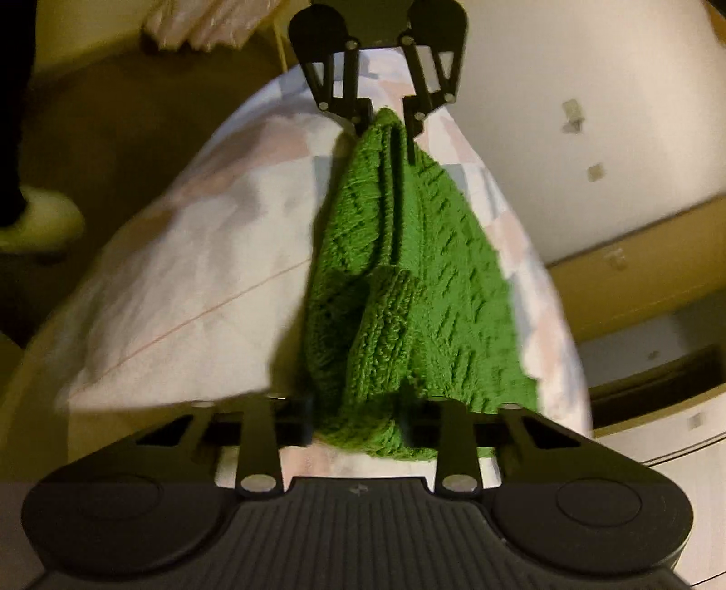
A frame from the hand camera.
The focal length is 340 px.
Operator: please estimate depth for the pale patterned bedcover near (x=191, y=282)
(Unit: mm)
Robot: 120 mm
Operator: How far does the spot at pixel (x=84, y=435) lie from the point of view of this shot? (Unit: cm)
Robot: 7.5 cm
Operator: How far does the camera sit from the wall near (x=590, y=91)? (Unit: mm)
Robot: 1097 mm
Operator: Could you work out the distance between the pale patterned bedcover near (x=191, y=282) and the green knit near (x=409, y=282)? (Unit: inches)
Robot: 3.4 in
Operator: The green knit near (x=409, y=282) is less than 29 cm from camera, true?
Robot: Yes
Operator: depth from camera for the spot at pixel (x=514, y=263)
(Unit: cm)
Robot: 69.1 cm
